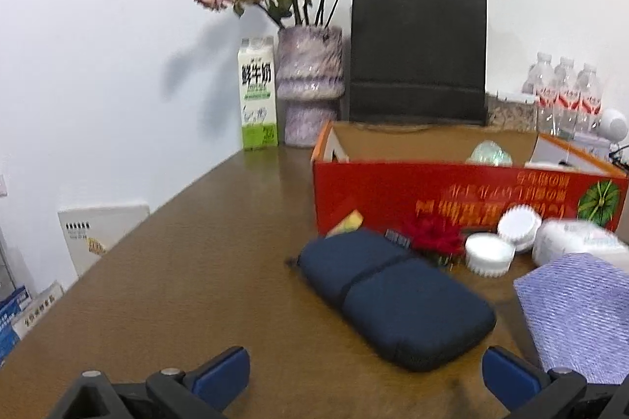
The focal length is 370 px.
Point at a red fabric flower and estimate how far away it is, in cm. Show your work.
Pixel: (431, 233)
Edge pixels: (401, 228), (463, 238)
Size in pixels = √((463 - 401)² + (238 - 228)²) = 63 px
Physical size ≈ 5.0 cm
Distance = focal length · physical size / size in pixels = 370 · 5.0 / 63 = 29.4 cm
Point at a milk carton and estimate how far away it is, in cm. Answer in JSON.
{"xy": [256, 53], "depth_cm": 61.6}
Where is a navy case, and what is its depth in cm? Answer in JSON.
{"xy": [419, 319], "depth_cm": 19.5}
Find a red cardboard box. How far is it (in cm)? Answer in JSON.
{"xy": [389, 173], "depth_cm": 30.1}
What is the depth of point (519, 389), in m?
0.11
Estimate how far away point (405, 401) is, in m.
0.17
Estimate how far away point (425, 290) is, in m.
0.21
